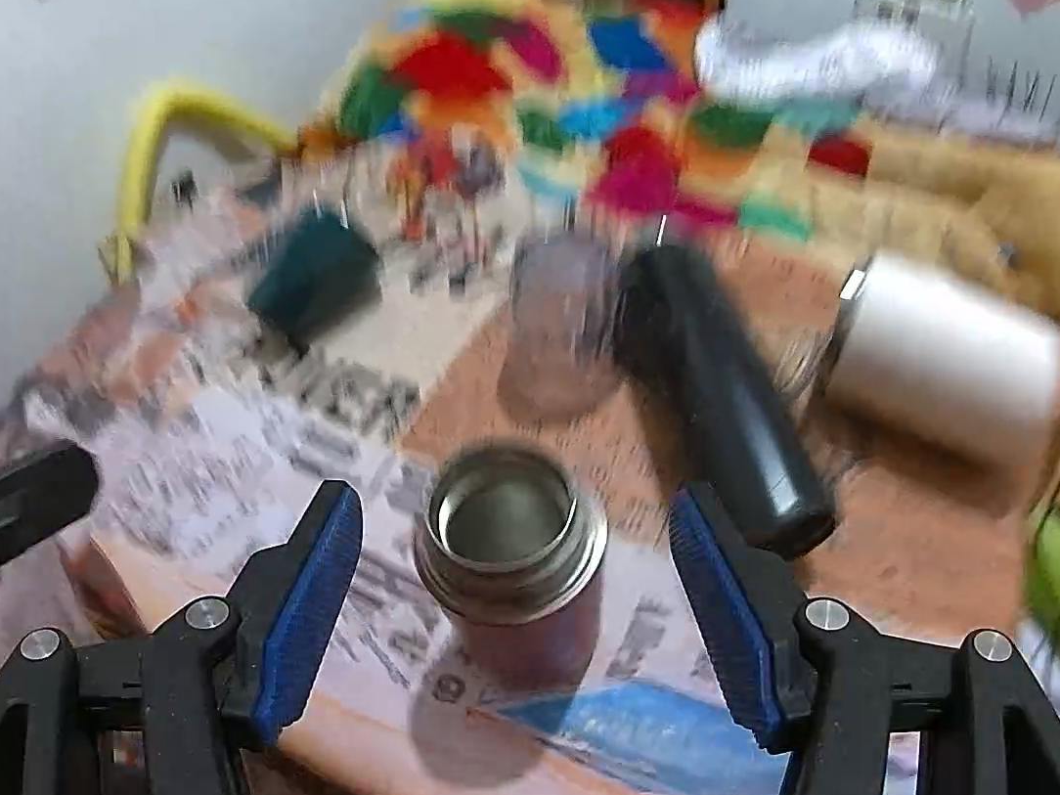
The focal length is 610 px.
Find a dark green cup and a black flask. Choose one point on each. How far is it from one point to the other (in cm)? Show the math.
Dark green cup: at (313, 280), depth ≈ 38.5 cm
Black flask: at (718, 404), depth ≈ 26.4 cm
Gap in the image plane ≈ 23.5 cm
Depth gap = 38.5 - 26.4 = 12.1 cm
Straight-line distance = √(gap in the image plane² + depth gap²) = √(23.5² + 12.1²) = 26.4 cm
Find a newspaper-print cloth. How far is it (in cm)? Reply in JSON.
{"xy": [255, 470], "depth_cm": 33.6}
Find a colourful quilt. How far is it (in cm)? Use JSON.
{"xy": [578, 110], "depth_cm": 83.3}
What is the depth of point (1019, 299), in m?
0.458
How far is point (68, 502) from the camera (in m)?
0.103
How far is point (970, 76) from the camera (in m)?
1.411
